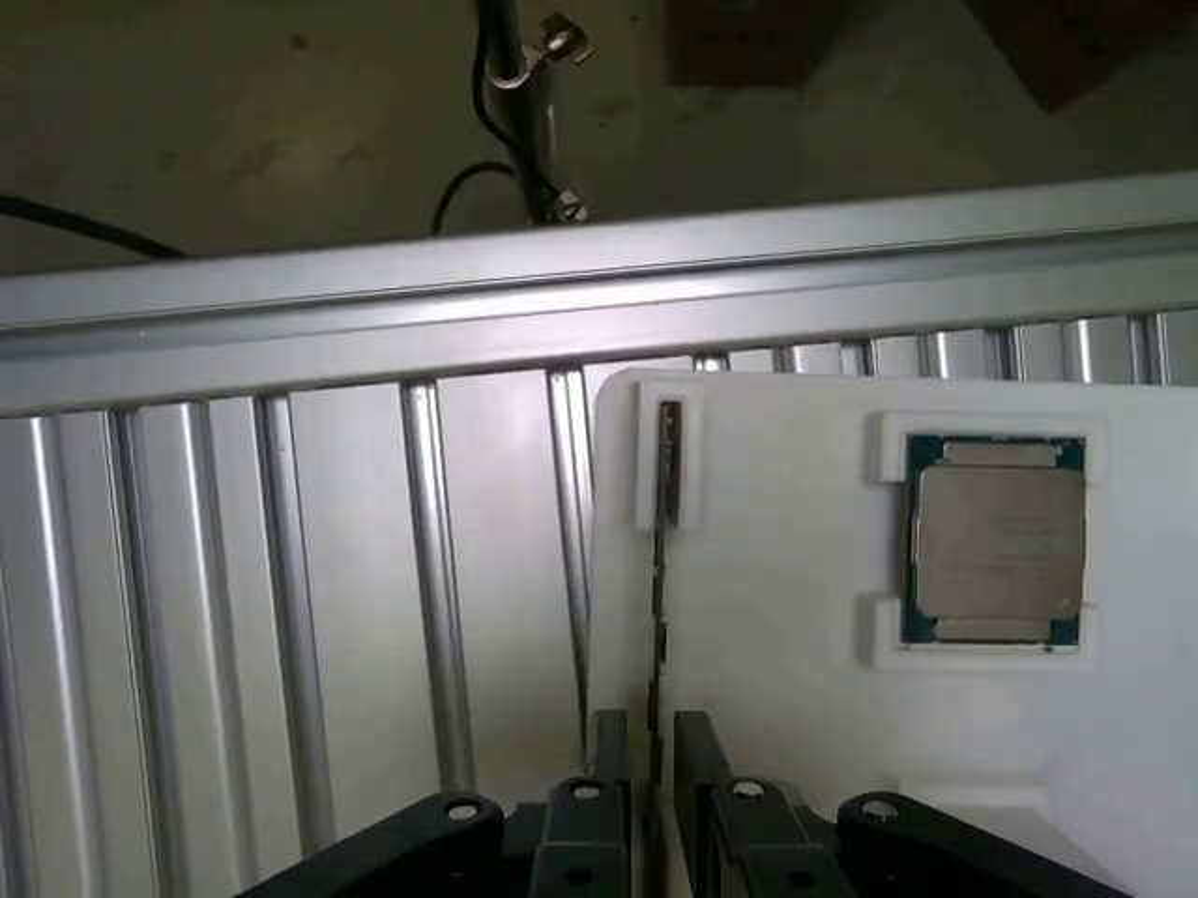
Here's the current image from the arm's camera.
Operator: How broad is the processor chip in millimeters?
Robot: 43 mm.
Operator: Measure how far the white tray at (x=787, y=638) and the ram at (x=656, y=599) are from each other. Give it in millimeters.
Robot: 36 mm.
